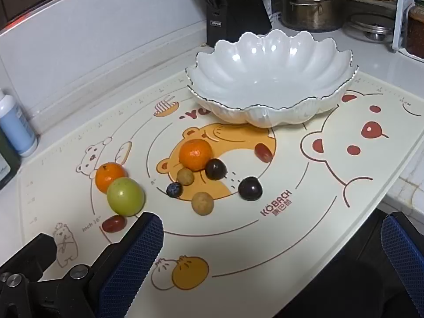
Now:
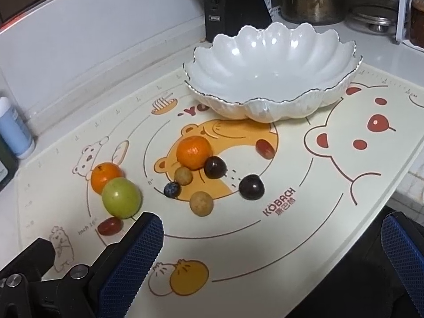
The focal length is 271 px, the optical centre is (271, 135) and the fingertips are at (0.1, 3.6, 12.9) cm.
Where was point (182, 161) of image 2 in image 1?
[184, 163]
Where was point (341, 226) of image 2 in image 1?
[333, 227]
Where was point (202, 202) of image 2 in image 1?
[203, 201]
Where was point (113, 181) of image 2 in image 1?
[118, 180]
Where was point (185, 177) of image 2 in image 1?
[187, 178]
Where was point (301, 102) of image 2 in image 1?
[298, 109]
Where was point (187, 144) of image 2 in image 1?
[190, 147]
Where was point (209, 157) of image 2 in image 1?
[210, 159]
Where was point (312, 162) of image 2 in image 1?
[308, 166]
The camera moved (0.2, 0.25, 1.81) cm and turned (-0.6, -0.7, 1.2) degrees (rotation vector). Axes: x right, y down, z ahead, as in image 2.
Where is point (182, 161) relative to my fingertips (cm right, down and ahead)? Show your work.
Same point in image 1: (184, 163)
Lens distortion: small
Without the rotation = (184, 163) rotated by (0.6, 0.7, -1.2) degrees = (188, 162)
Disparity in x = 188 − 182 = 6 px, too small to triangulate
Estimated depth ≈ 32.3 cm
Right of the camera ≈ -11.1 cm
Down from the camera ≈ 3.2 cm
From the fingertips = (right, down, depth) − fingertips = (-11.1, 3.2, 32.3) − (0.1, 3.6, 12.9) = (-11.2, -0.4, 19.4) cm
Would the fingertips close on that exact spot? no
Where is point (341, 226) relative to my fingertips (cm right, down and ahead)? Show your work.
Same point in image 1: (333, 227)
Lens distortion: small
Without the rotation = (333, 227) rotated by (0.6, 0.7, -1.2) degrees = (338, 223)
Disparity in x = 338 − 341 = -3 px, too small to triangulate
Estimated depth ≈ 26.4 cm
Right of the camera ≈ 7.2 cm
Down from the camera ≈ 9.4 cm
From the fingertips = (right, down, depth) − fingertips = (7.2, 9.4, 26.4) − (0.1, 3.6, 12.9) = (7.1, 5.8, 13.5) cm
Would the fingertips close on that exact spot? no
